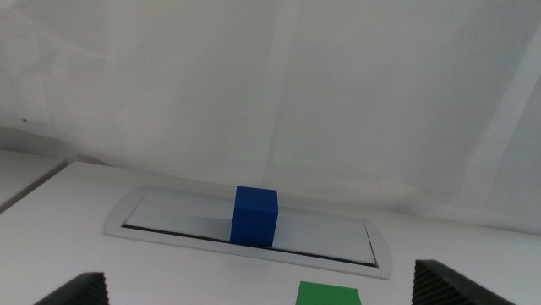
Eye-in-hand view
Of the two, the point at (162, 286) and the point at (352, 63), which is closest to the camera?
the point at (162, 286)
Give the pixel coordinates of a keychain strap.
keychain strap not visible
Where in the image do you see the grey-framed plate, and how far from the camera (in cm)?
(170, 222), 44 centimetres
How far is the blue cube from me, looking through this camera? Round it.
~41 centimetres
